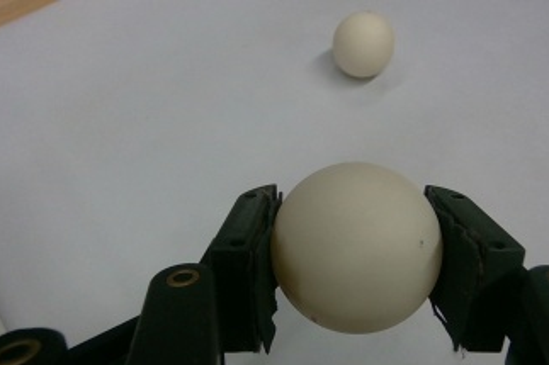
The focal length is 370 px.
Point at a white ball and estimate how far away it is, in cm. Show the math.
Location: (362, 50)
Edge pixels: (333, 44), (393, 44)
Size in pixels = 393 - 333 = 60 px
Real size ~ 3.8 cm
Depth = focal length * real size / size in pixels = 370 * 3.8 / 60 = 23.4 cm
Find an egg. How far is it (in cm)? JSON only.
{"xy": [357, 233], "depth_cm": 7.6}
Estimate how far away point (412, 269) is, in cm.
7.8
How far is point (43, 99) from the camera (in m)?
0.246
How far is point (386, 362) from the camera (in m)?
0.172
